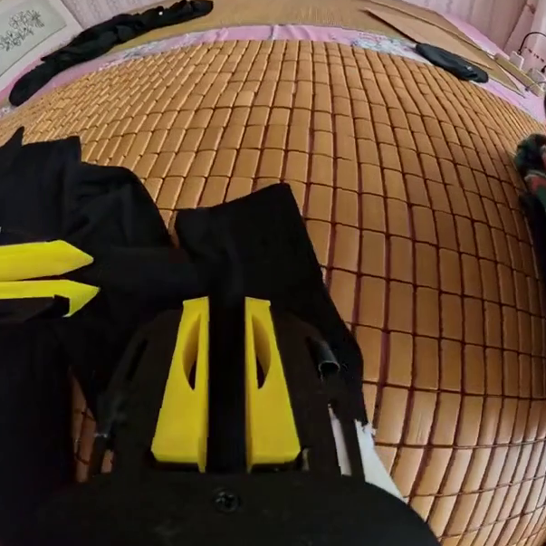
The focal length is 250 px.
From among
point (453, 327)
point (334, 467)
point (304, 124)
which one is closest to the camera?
point (334, 467)

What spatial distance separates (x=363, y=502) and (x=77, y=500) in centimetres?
6.4

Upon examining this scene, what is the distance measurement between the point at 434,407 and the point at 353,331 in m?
0.08

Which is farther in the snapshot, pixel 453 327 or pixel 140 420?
pixel 453 327

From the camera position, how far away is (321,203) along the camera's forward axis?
19.6cm

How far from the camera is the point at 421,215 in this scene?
0.633 feet

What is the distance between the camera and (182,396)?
6.5 cm

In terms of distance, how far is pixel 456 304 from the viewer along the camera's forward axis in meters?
0.17

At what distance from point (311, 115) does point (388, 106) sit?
101 mm

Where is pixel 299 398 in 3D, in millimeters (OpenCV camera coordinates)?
(9, 37, 69)

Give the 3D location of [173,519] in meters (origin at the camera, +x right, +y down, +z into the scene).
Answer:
(-0.017, 0.048, 0.032)

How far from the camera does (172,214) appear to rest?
0.20 meters

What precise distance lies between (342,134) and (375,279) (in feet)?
0.49

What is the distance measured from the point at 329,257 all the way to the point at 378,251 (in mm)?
39

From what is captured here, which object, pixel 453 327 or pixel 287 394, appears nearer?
pixel 287 394

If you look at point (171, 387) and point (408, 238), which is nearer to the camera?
point (171, 387)

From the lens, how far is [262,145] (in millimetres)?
225

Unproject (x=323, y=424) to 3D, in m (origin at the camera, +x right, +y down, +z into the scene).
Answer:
(0.015, 0.041, 0.062)

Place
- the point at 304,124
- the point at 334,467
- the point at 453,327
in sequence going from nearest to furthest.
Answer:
the point at 334,467 < the point at 453,327 < the point at 304,124

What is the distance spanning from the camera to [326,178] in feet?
0.68

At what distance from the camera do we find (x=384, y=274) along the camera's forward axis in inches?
6.83

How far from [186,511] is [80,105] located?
21.41 inches

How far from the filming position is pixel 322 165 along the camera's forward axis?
0.21m
